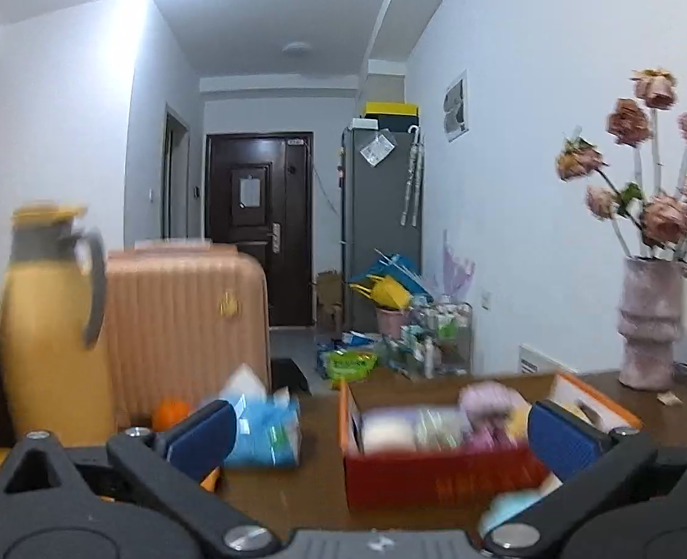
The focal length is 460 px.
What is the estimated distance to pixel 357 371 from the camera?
9.579 ft

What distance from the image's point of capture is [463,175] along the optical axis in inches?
92.94

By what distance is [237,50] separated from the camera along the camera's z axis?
3.76 metres

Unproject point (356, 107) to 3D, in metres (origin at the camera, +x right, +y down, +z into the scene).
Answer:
(0.111, -1.836, 4.676)

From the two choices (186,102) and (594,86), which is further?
(186,102)

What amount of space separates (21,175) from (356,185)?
2384 millimetres

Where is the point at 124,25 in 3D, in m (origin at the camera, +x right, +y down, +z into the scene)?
(-1.503, -1.689, 2.471)

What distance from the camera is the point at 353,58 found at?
4.02 metres

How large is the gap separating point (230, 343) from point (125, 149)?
97.12 inches

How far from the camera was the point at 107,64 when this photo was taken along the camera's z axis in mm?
2483

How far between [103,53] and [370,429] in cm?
306.5

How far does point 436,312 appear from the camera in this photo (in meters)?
2.23

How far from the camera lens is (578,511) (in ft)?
0.20

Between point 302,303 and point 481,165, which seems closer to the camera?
point 481,165

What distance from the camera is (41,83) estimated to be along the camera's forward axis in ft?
7.99

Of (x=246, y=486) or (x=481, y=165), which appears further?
(x=481, y=165)

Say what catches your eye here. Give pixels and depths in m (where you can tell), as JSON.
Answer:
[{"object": "orange-rimmed cardboard box", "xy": [433, 480], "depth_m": 0.402}, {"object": "pink suitcase", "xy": [190, 324], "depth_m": 0.598}, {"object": "white sponge", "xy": [386, 429], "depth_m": 0.484}, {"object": "yellow jug", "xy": [46, 324], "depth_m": 0.408}, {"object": "orange", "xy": [170, 411]}, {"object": "blue tissue pack", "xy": [264, 426], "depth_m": 0.506}]

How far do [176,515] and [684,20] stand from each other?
1193mm
